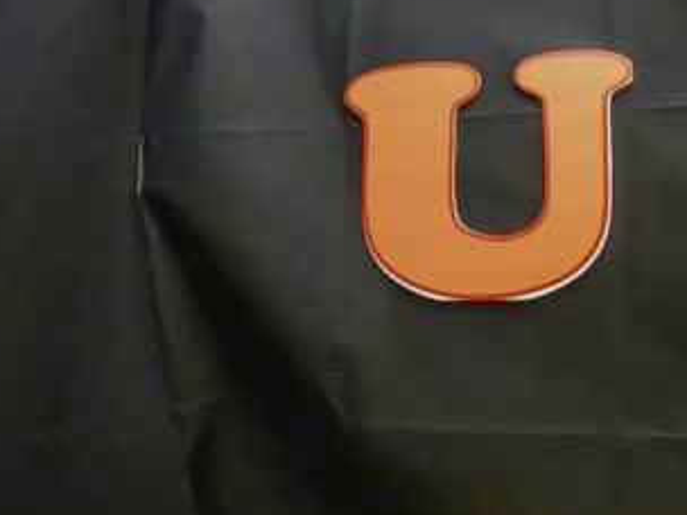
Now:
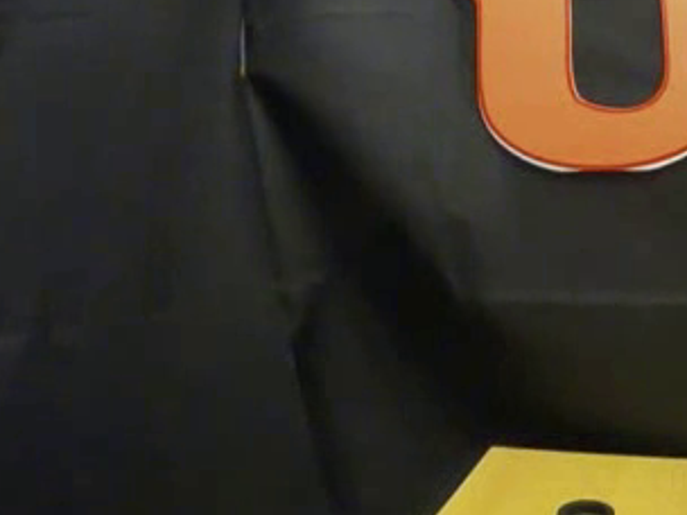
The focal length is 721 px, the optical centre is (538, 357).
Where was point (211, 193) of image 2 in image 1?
[107, 308]
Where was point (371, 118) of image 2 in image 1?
[259, 239]
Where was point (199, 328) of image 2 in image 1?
[96, 442]
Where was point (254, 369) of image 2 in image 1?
[150, 482]
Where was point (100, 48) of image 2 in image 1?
[3, 160]
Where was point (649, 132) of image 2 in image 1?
[529, 260]
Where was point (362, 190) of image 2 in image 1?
[250, 311]
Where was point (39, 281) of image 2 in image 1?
out of view
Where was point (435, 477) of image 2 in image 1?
out of view
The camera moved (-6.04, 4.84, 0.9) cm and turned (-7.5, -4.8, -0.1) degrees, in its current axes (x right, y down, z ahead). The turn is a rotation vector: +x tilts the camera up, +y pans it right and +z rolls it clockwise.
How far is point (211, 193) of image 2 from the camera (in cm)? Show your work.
Same point in image 1: (107, 308)
Lens distortion: too large to triangulate
Estimated depth ≈ 70.1 cm
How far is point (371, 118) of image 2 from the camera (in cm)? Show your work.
Same point in image 1: (259, 239)
Lens distortion: too large to triangulate
Estimated depth ≈ 69.9 cm
